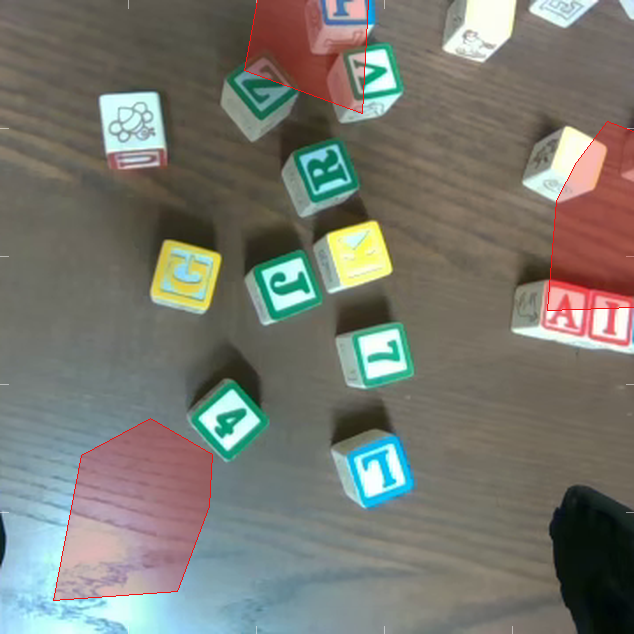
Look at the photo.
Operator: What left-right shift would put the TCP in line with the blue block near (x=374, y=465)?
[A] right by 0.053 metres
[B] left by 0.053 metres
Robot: A
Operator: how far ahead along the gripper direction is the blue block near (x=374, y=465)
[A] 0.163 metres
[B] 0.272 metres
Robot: A
